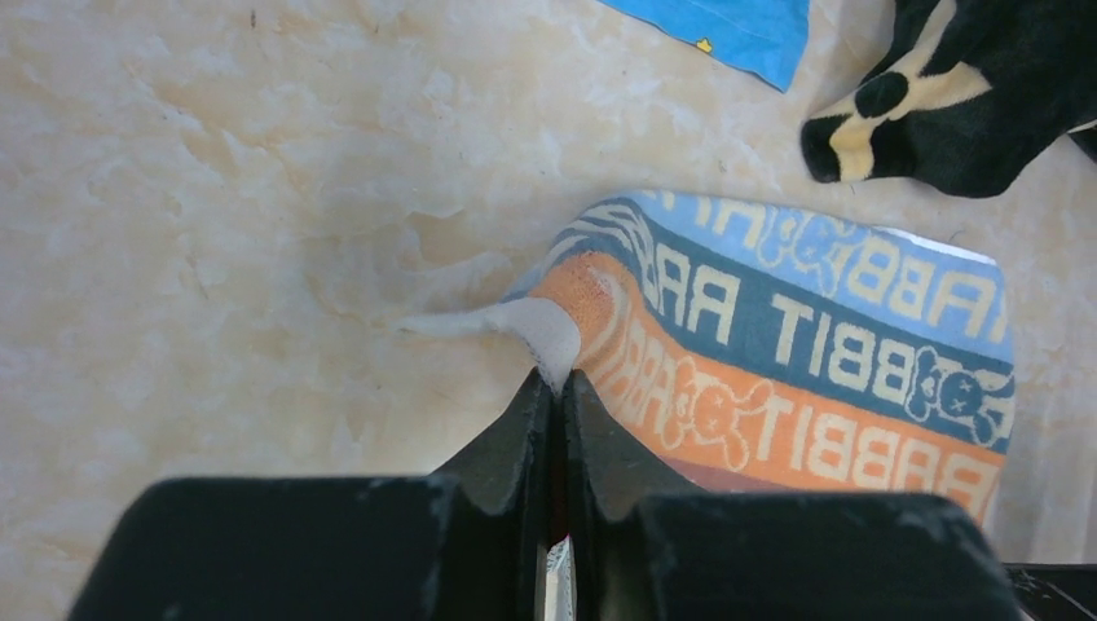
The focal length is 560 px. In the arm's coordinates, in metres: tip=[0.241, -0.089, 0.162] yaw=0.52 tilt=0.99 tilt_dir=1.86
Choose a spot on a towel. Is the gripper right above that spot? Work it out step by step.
Towel: at (787, 339)
Spot straight below the gripper: (464, 369)
Offset right in the image ~ 0.202 m
Offset up in the image ~ 0.018 m
Image right, in the arm's axes = (cos(yaw), sin(yaw)) = (cos(0.52), sin(0.52)) = (0.868, 0.497)
Image up, in the arm's axes = (-sin(yaw), cos(yaw)) = (-0.497, 0.868)
Move = offset right * image right + offset up * image up = 0.202 * (0.868, 0.497) + 0.018 * (-0.497, 0.868) = (0.166, 0.116) m
New position = tip + move = (0.241, -0.089) + (0.166, 0.116) = (0.407, 0.027) m
Distance to move = sqrt(0.166**2 + 0.116**2) = 0.203 m
Lined up (within 0.02 m)? 0.203 >= 0.02, so no
